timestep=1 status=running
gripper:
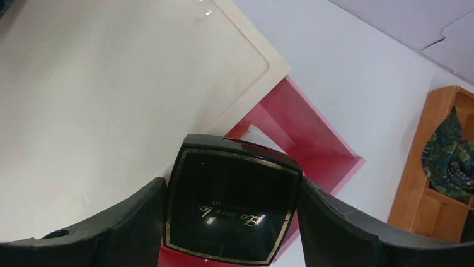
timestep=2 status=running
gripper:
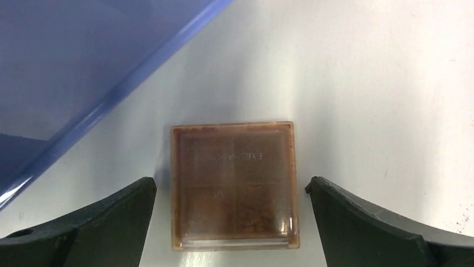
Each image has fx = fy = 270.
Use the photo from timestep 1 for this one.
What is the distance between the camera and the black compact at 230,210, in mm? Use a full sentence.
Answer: The black compact at 230,210 sits 134 mm from the camera.
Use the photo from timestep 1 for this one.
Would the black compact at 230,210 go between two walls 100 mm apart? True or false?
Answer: true
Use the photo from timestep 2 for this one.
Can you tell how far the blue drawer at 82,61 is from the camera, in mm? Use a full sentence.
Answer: From the lens, the blue drawer at 82,61 is about 166 mm away.
